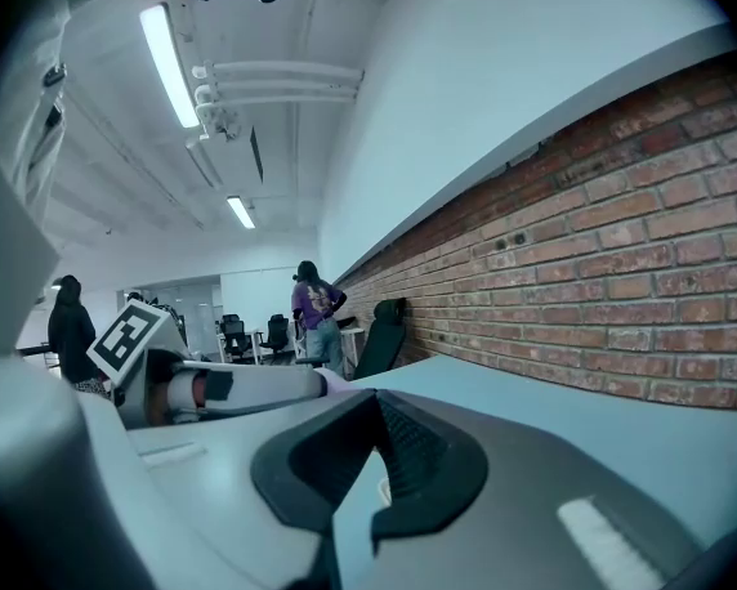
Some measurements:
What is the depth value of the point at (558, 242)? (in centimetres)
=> The depth is 36.7 cm.
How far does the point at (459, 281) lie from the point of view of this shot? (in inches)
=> I'd say 29.3 in.
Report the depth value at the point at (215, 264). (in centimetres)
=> Close to 382.0 cm.
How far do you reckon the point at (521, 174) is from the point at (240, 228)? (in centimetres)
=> Close to 509.8 cm.
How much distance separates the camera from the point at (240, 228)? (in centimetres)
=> Somewhere near 399.6 cm.
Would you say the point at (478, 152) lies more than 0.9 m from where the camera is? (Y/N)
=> N.
